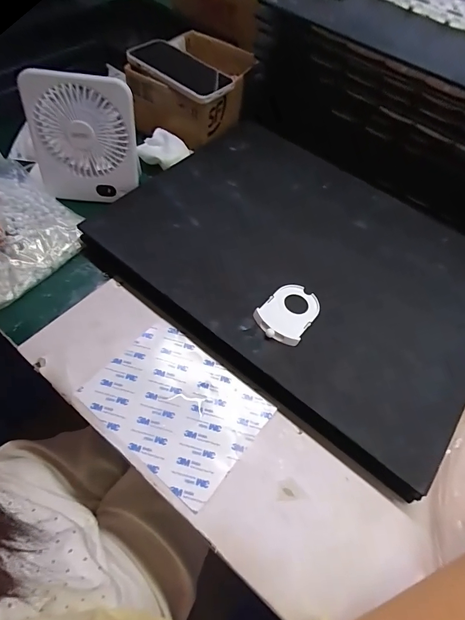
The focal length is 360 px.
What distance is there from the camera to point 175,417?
38.8cm

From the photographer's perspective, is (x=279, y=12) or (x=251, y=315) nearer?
(x=251, y=315)

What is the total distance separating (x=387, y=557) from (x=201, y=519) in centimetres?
17.7

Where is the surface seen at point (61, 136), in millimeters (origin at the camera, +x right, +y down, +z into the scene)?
(-223, -227, 475)

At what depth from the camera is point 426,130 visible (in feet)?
1.621

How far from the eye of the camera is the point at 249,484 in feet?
1.181

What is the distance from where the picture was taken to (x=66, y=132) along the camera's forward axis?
472mm

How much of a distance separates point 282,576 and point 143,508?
25.0cm

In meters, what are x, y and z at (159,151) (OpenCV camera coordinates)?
(-0.120, -0.261, 0.598)

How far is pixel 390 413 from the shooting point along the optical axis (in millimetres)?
380

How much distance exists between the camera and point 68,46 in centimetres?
80.4

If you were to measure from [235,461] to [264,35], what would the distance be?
0.621m

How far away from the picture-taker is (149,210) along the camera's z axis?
504 mm

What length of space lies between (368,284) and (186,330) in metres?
0.232

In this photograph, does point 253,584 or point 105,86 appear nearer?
point 253,584

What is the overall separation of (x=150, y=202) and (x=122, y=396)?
27.7 cm

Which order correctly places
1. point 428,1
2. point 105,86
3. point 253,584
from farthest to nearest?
point 428,1
point 105,86
point 253,584

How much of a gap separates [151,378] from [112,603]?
0.260 meters

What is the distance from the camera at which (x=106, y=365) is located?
1.350 feet

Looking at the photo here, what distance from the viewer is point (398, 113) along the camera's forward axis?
50.6 cm

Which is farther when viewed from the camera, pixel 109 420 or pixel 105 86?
pixel 105 86

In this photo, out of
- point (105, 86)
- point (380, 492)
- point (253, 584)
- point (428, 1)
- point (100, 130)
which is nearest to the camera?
point (253, 584)

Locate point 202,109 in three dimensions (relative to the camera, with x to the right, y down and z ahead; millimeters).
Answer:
(-46, -306, 555)
